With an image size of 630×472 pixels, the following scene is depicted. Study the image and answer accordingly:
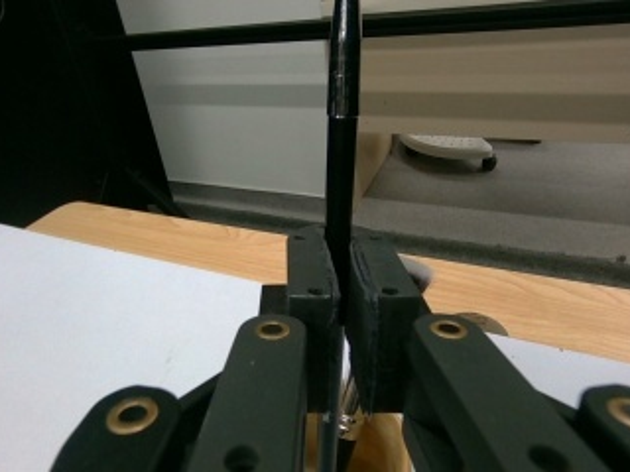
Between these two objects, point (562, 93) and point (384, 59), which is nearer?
point (562, 93)

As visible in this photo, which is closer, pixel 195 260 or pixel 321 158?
pixel 195 260

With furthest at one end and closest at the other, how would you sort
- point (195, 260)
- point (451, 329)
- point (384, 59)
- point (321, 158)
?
1. point (321, 158)
2. point (384, 59)
3. point (195, 260)
4. point (451, 329)

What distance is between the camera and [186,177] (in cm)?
165.1

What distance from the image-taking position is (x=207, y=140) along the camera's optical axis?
5.023 feet

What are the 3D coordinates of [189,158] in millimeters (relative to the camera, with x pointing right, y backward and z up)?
(-472, -1595, 294)

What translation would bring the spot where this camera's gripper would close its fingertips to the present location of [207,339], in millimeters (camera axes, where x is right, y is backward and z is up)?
(-84, -205, -71)

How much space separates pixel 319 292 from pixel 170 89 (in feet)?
5.098

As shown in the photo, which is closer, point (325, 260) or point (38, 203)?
point (325, 260)

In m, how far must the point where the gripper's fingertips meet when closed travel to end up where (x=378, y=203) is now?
1.537

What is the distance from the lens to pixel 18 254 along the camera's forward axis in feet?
1.469

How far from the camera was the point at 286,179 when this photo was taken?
5.041 ft

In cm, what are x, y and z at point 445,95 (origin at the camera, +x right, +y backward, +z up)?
(37.5, -124.4, 40.5)

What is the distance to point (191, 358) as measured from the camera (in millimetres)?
303

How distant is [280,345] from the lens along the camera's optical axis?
0.067 meters

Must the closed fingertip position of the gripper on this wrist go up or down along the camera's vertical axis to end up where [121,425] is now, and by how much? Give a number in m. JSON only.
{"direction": "down", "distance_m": 0.018}

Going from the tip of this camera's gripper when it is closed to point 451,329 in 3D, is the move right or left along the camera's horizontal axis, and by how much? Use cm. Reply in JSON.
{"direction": "right", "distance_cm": 1.9}

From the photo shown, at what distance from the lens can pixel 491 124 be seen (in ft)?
4.116

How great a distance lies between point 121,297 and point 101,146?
1.088m

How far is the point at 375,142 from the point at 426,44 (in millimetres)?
597

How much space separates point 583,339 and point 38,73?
1288 mm

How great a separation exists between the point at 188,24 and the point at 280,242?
1.136 m

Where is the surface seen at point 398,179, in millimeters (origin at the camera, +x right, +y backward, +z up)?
(340, -1765, 229)

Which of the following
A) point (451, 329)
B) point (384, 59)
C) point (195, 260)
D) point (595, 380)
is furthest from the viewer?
point (384, 59)

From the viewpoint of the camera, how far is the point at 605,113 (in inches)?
44.10

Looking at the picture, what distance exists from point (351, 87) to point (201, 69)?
1.452m

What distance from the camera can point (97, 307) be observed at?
361 mm
